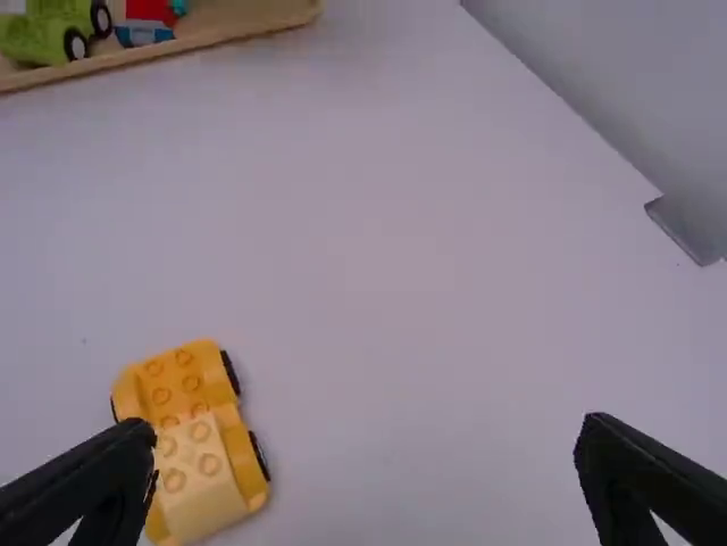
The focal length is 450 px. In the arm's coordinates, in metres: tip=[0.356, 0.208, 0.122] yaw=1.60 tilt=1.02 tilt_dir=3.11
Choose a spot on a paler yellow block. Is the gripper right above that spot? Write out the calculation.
Paler yellow block: pixel (202, 505)
Going straight down, the gripper lands at: (342, 512)
Gap right in the image ≈ -0.063 m
Gap up in the image ≈ -0.001 m
Image right, in the arm's axes = (cos(yaw), sin(yaw)) = (cos(1.60), sin(1.60)) = (-0.029, 1.000)
Image up, in the arm's axes = (-sin(yaw), cos(yaw)) = (-1.000, -0.029)
Move = gap right * image right + gap up * image up = -0.063 * (-0.029, 1.000) + (-0.001) * (-1.000, -0.029) = (0.003, -0.063) m
Goal = tip + move = (0.356, 0.208) + (0.003, -0.063) = (0.359, 0.145) m
Length of the move = sqrt(0.003^2 + (-0.063)^2) = 0.063 m
Lined up (within 0.02 m)? 0.063 >= 0.02, so no
